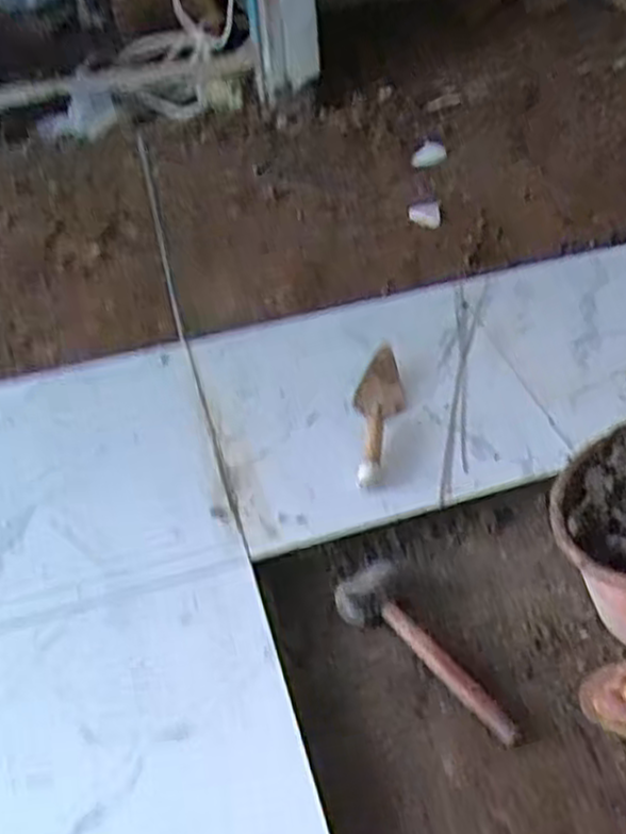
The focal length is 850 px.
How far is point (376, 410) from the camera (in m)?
1.288
